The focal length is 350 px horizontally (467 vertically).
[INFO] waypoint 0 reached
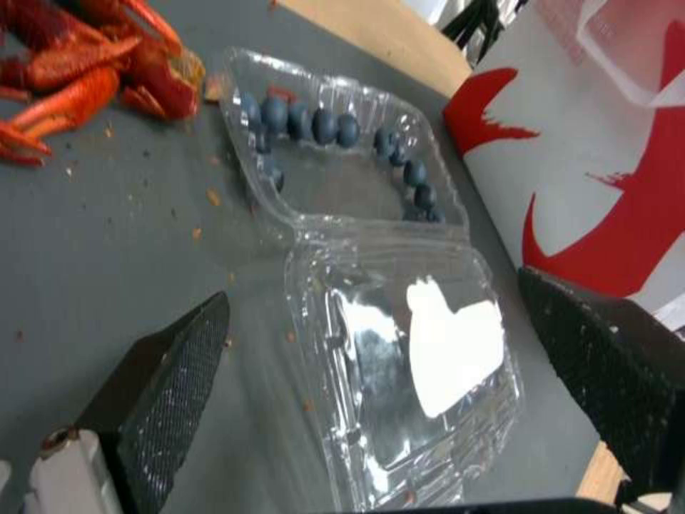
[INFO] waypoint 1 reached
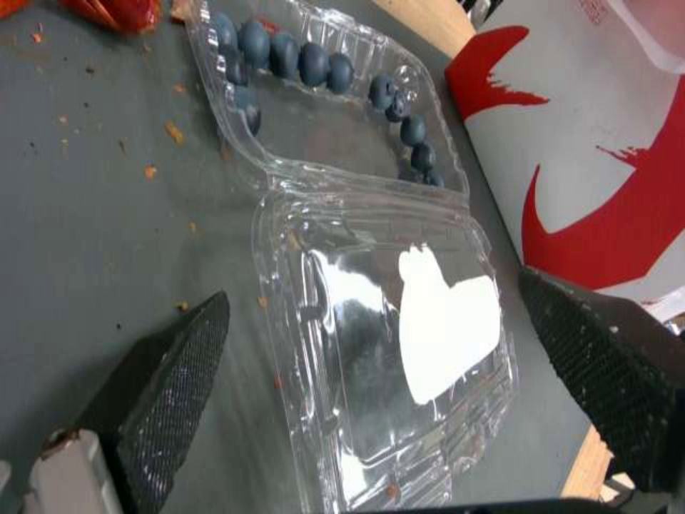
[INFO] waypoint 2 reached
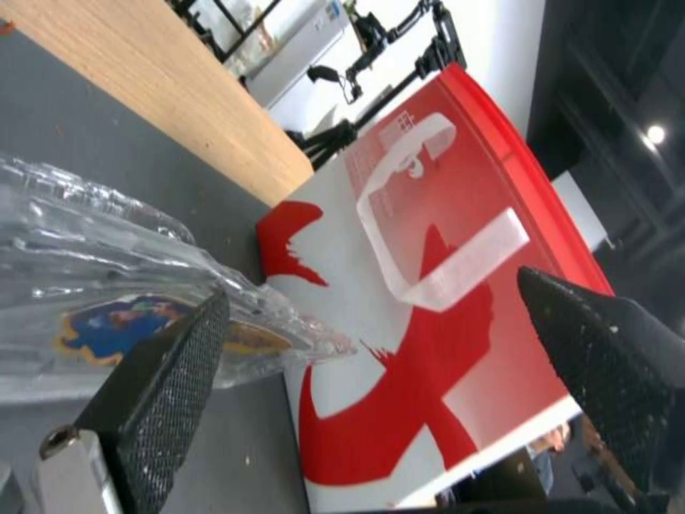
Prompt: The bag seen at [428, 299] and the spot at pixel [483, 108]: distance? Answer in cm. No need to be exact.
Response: about 15 cm

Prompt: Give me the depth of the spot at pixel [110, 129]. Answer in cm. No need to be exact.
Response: about 30 cm

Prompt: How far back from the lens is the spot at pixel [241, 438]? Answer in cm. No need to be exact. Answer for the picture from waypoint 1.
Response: about 12 cm

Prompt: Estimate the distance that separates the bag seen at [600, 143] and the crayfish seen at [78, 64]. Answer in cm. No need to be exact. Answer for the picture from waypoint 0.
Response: about 40 cm

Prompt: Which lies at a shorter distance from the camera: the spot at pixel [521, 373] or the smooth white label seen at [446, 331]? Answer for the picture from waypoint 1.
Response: the smooth white label seen at [446, 331]

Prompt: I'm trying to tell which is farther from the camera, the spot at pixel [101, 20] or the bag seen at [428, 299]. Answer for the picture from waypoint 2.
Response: the spot at pixel [101, 20]

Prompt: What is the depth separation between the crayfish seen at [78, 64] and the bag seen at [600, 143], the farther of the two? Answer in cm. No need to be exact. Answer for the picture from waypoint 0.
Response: about 18 cm

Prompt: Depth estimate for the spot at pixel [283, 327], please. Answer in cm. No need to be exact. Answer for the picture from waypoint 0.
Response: about 17 cm

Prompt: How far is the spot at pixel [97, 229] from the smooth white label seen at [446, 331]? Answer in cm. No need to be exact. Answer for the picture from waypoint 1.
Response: about 15 cm

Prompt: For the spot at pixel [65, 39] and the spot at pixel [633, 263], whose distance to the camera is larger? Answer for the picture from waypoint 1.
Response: the spot at pixel [633, 263]

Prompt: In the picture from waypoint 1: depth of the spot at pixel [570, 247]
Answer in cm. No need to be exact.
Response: about 32 cm

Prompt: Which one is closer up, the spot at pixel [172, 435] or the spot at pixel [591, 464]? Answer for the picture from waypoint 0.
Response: the spot at pixel [172, 435]

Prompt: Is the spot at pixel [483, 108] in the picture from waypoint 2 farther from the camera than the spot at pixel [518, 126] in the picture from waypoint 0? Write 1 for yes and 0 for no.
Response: 0

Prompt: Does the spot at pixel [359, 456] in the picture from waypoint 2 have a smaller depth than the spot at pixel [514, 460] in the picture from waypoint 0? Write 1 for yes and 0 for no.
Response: 0

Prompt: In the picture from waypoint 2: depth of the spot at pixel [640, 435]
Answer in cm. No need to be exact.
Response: about 7 cm

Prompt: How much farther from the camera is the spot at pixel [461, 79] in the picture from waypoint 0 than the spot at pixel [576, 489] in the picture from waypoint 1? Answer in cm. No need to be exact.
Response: 46 cm

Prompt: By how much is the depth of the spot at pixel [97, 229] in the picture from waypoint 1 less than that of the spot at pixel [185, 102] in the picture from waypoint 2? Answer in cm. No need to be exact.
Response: 32 cm

